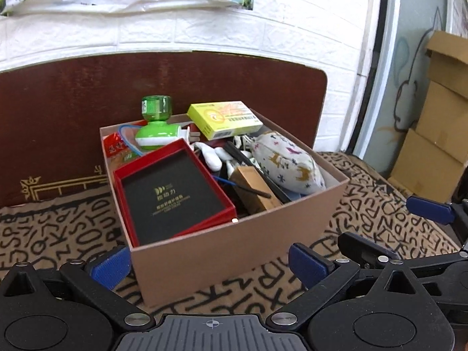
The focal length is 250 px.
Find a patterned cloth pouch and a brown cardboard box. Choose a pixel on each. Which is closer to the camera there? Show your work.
Patterned cloth pouch: pixel (287, 165), depth ≈ 31.3 cm
Brown cardboard box: pixel (234, 251), depth ≈ 27.2 cm
Comparison: 27.2 < 31.3
Answer: brown cardboard box
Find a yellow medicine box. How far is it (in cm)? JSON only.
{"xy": [224, 119], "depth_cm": 39.0}
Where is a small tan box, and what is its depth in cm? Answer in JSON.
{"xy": [254, 184], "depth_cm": 29.6}
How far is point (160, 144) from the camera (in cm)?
34.6
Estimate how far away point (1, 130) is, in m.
0.316
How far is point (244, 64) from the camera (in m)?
0.447
